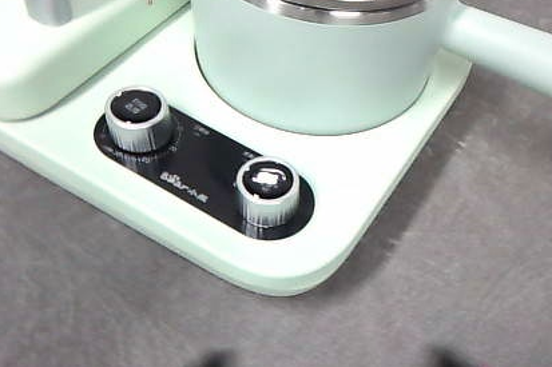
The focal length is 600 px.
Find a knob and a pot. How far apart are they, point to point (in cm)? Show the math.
Knob: pixel (267, 182), depth ≈ 31.3 cm
Pot: pixel (312, 64), depth ≈ 31.5 cm
Offset in the image plane ≈ 6.6 cm
Depth offset = 31.5 - 31.3 = 0.2 cm
Total distance = √(offset in the image plane² + depth offset²) = √(6.6² + 0.2²) = 6.6 cm
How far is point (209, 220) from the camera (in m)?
0.32
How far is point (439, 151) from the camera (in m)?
0.44
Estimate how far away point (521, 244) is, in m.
0.40
